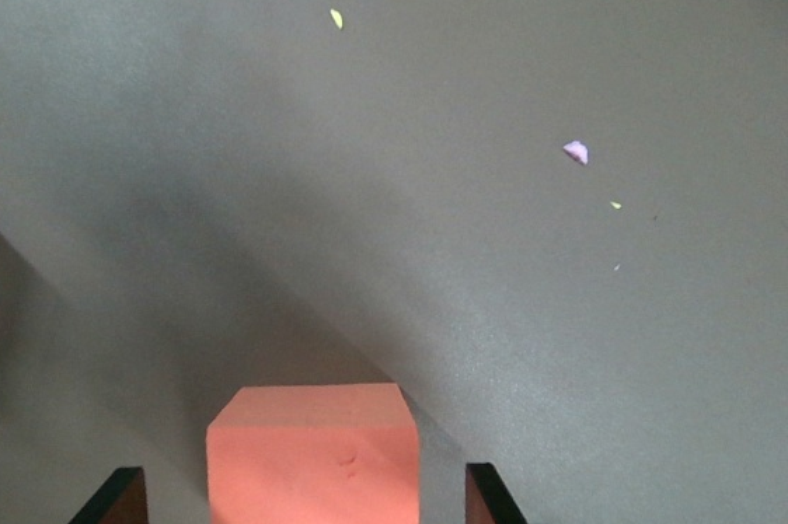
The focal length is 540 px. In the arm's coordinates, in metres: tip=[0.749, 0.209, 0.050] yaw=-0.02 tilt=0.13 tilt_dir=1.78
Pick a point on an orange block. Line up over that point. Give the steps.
Orange block: at (313, 464)
Spot straight below the gripper: (306, 471)
Offset right in the image ≈ 0.002 m
Offset up in the image ≈ 0.004 m
Image right, in the arm's axes = (cos(yaw), sin(yaw)) = (cos(-0.02), sin(-0.02)) = (1.000, -0.020)
Image up, in the arm's axes = (-sin(yaw), cos(yaw)) = (0.020, 1.000)
Move = offset right × image right + offset up × image up = 0.002 × (1.000, -0.020) + 0.004 × (0.020, 1.000) = (0.002, 0.004) m
Target = tip + move = (0.749, 0.209) + (0.002, 0.004) = (0.751, 0.213) m
Distance to move = √(0.002² + 0.004²) = 0.004 m
Lined up before the move (within 0.02 m)? 0.004 < 0.02, so yes
